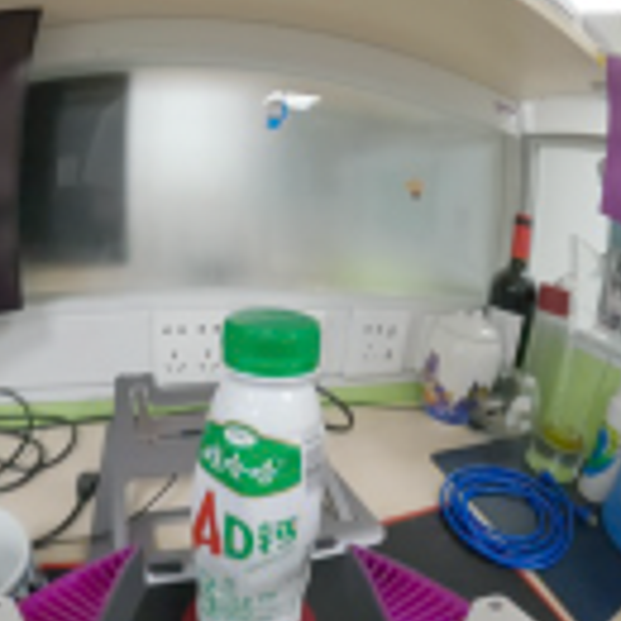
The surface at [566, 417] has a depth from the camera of 420 mm.
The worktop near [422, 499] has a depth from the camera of 373 mm.
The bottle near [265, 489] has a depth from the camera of 143 mm.
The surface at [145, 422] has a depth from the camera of 370 mm.
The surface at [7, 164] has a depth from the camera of 294 mm.
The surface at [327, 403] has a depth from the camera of 534 mm.
